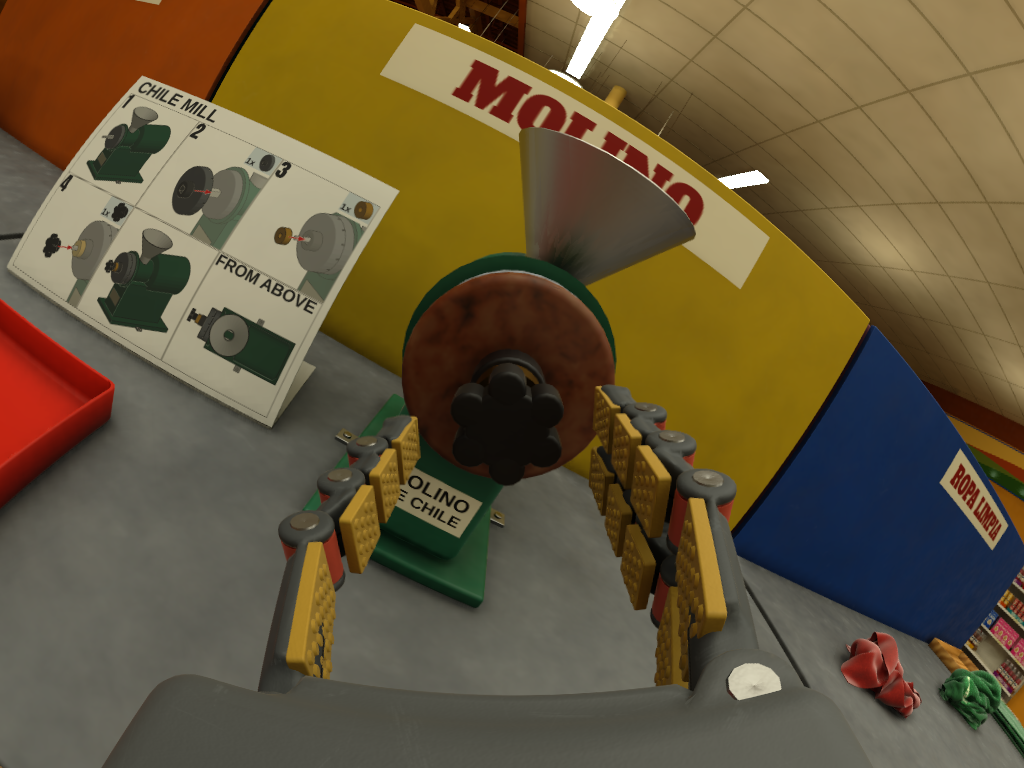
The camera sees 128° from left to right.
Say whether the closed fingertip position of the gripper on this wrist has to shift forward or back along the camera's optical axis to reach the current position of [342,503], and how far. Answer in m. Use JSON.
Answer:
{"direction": "back", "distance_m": 0.050}

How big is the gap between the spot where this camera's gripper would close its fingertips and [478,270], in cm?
15.6

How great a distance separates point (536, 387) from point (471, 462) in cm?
4.2

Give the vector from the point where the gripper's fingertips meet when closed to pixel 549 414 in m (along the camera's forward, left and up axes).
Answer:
(0.021, -0.018, 0.014)

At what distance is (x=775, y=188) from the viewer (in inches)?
191.65

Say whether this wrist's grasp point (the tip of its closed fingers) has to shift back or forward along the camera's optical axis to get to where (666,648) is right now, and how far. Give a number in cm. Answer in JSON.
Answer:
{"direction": "back", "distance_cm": 8.2}

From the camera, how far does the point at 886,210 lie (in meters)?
3.40

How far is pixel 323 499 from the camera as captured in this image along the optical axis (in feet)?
0.41

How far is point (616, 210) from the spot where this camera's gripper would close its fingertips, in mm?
194

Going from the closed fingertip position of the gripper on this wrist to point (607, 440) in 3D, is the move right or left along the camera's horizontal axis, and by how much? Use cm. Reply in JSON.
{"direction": "right", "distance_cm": 3.6}

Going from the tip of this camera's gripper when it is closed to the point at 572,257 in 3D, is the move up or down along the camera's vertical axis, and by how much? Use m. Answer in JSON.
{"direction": "up", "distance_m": 0.116}

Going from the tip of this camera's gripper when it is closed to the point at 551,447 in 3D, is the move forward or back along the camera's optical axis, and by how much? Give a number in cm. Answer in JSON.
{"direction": "forward", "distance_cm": 2.5}

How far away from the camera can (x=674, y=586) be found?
103mm

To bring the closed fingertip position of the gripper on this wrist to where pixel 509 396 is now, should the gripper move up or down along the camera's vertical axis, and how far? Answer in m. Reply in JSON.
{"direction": "up", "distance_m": 0.022}

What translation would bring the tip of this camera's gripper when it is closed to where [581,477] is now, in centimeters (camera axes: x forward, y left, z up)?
(62.3, -12.5, -13.7)

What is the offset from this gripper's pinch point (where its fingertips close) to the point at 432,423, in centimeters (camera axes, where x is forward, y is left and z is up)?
(9.9, 4.4, 0.4)

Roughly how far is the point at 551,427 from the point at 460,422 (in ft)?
0.12

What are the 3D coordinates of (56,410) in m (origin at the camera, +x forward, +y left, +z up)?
(0.238, 0.365, -0.021)

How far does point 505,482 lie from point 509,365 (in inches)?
1.99

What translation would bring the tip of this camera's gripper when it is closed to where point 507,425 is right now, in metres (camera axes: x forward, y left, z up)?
(0.022, -0.001, 0.010)
